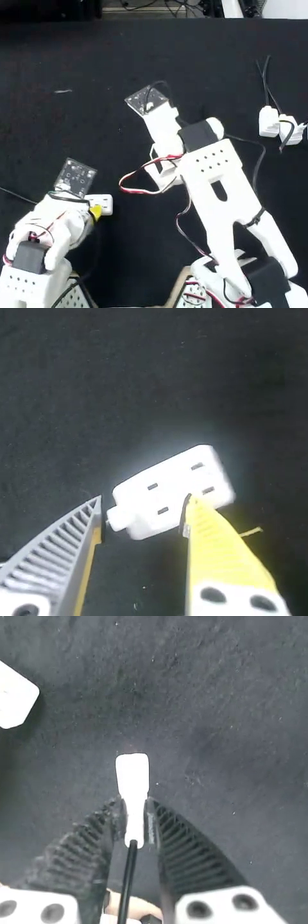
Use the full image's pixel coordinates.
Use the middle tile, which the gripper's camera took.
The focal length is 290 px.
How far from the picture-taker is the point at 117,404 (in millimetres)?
168

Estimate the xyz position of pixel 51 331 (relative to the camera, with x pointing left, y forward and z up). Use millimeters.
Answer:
(65, 179, 82)

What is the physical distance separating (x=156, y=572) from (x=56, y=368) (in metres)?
0.130

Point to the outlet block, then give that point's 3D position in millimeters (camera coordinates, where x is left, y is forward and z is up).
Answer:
(170, 491), at (-8, 141, -14)

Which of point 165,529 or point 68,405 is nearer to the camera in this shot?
point 165,529

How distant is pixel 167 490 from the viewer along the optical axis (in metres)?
0.141

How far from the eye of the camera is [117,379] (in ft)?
0.562

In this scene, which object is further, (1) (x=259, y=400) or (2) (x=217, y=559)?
(1) (x=259, y=400)

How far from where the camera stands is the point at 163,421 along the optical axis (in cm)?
16.5

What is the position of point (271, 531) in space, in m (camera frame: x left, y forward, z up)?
(-0.058, 0.151, -0.035)

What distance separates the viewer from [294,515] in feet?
0.500

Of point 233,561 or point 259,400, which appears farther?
point 259,400

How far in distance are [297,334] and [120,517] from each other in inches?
5.59

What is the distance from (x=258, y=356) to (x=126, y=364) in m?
0.075

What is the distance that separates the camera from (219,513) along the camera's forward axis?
15.5 cm

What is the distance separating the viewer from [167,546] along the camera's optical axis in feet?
0.500

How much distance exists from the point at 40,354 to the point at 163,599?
157 mm

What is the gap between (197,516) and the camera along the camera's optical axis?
11.0cm
